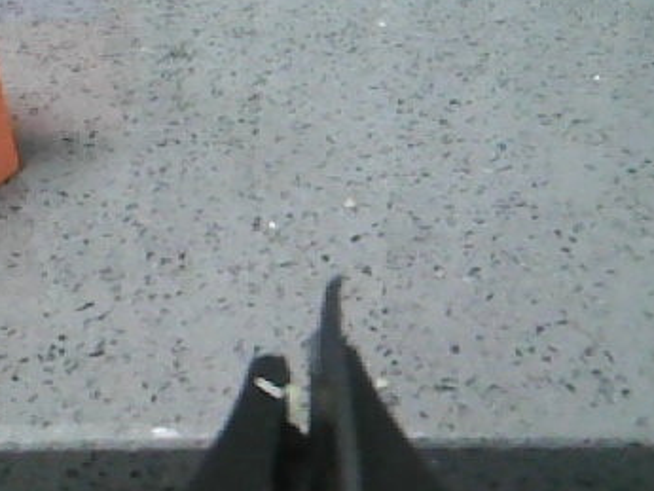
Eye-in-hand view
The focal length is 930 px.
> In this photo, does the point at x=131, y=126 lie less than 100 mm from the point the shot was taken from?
Nope.
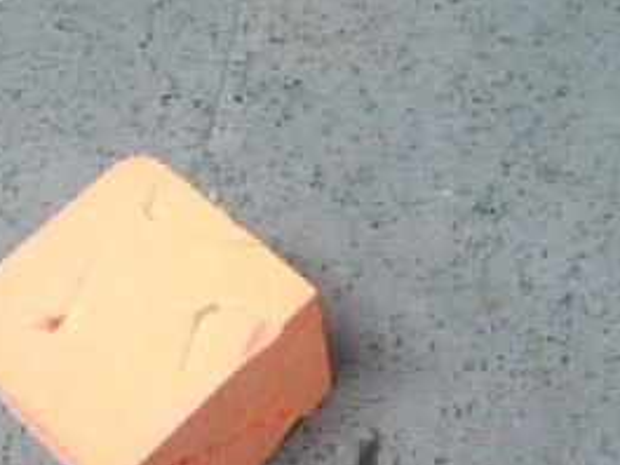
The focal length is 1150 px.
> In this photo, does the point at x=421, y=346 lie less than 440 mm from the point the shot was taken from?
Yep.
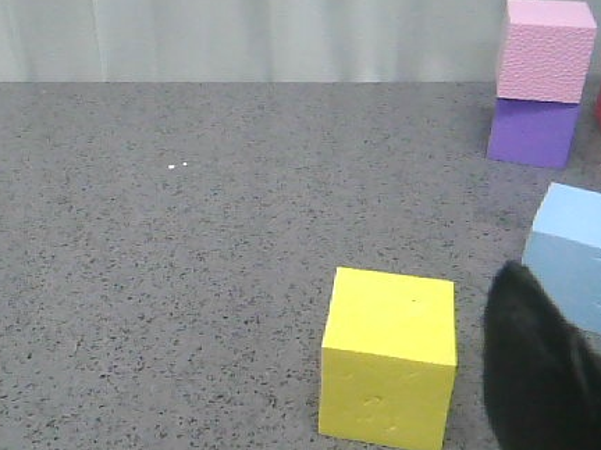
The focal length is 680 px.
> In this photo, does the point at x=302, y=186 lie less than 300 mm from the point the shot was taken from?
Nope.
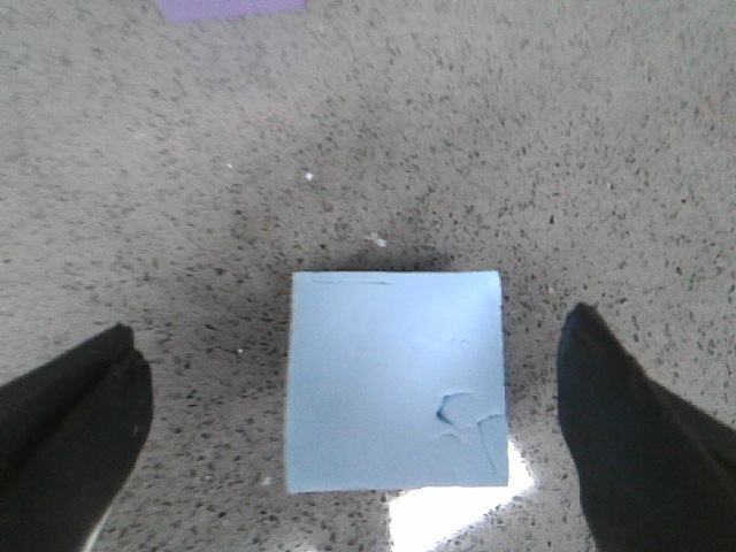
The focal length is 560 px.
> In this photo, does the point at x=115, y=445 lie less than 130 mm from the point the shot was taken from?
Yep.
